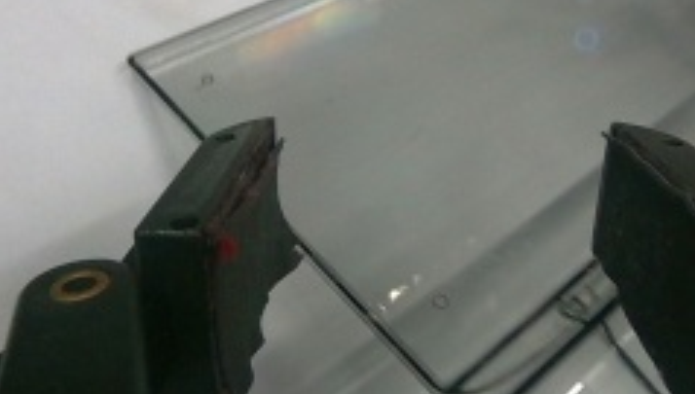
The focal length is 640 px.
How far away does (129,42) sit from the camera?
18.1 cm

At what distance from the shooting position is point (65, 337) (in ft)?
0.208

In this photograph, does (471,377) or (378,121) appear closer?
(471,377)

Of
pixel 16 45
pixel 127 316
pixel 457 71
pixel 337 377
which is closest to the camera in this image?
pixel 127 316

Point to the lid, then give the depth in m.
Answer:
(494,106), 0.194 m

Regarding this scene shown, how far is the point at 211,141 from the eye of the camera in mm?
94

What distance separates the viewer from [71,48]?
177 millimetres

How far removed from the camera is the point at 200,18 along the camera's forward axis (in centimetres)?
18.9

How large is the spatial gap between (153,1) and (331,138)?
6.9cm

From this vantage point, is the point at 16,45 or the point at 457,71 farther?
the point at 457,71

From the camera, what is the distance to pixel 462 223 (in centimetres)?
17.3

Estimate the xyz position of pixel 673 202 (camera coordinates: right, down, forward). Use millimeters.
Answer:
(41, 1, 78)

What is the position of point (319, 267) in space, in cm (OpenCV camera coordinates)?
(-0.7, 1.7, 16.0)

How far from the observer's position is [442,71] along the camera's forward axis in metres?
0.197

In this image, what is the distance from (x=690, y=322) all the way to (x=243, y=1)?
0.160 meters

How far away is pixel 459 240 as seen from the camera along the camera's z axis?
17.1 centimetres

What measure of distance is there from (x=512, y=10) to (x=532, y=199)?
2.95 inches

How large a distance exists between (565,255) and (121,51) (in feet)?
0.448
